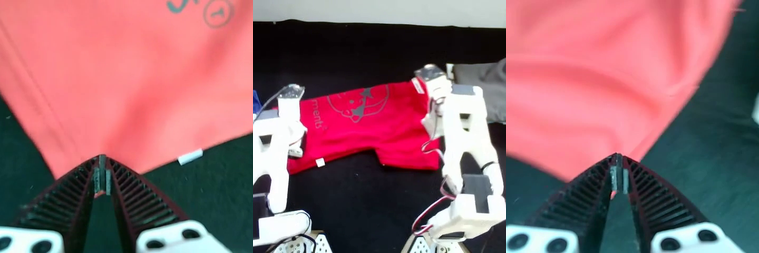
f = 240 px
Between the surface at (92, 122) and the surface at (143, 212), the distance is 58 millimetres.
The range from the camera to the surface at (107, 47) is 116 millimetres.
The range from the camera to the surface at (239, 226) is 157 millimetres.
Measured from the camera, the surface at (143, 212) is 86 millimetres away.
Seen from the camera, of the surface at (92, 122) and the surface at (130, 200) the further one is the surface at (92, 122).
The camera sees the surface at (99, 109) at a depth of 126 millimetres.
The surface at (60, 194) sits 93 millimetres from the camera.
